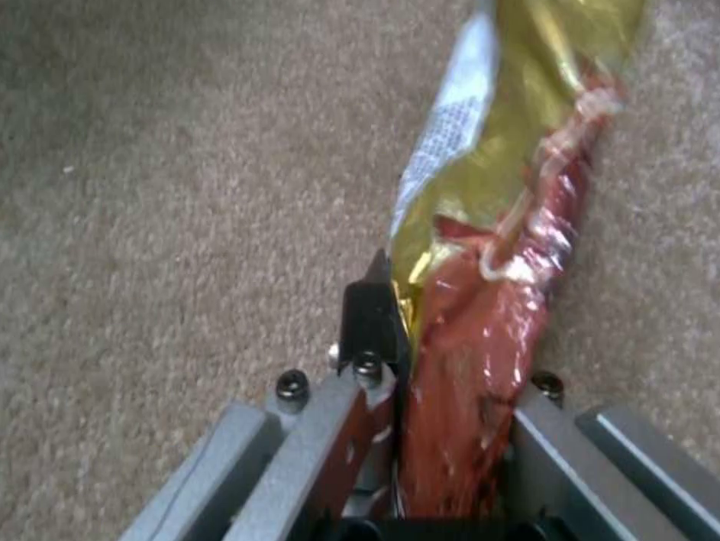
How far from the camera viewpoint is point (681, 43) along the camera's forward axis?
20.0 cm

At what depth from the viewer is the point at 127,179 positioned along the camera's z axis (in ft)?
0.512

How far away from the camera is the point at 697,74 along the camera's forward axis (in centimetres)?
19.2

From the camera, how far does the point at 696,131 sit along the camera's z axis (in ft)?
0.585

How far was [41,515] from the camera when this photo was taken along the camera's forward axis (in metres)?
0.113

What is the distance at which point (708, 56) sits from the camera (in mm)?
198

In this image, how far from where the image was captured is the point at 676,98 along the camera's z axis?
18.5 centimetres

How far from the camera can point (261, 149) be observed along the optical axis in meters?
0.159

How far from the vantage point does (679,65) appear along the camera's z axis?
0.635 feet
